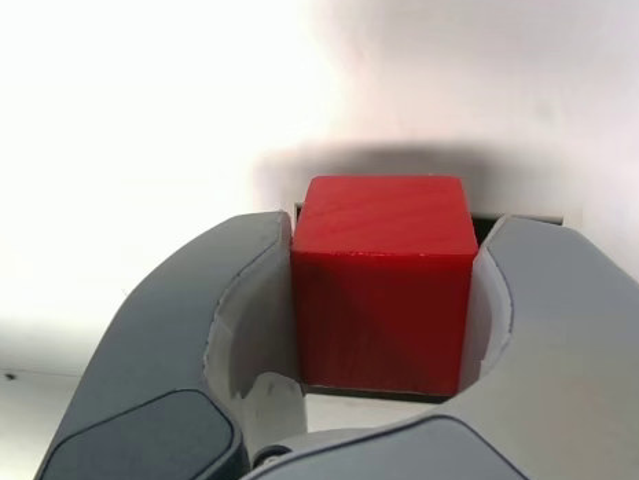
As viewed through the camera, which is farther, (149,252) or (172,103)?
(149,252)

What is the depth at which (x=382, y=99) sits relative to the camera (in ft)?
0.587

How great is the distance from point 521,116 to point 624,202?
0.051m

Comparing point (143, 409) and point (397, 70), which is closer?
point (143, 409)

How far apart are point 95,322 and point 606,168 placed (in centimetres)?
22.1

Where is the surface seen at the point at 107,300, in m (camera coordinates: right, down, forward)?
(-0.096, 0.028, 0.238)

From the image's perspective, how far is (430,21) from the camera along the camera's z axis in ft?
0.541

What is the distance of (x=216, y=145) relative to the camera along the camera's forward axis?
0.192 metres

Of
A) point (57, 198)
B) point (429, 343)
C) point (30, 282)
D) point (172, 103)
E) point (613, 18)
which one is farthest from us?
point (30, 282)

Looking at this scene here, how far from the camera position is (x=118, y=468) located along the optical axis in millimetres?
64

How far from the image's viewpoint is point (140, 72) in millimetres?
180

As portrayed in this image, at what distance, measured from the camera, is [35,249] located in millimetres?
225

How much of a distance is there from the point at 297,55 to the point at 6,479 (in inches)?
13.28

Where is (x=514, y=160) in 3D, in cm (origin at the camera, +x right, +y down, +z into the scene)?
(6.6, -2.7, 18.7)

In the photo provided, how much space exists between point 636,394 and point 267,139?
14.7 cm

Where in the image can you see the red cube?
[382,281]

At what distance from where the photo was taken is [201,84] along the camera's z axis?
0.593 feet

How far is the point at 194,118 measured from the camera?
187 millimetres
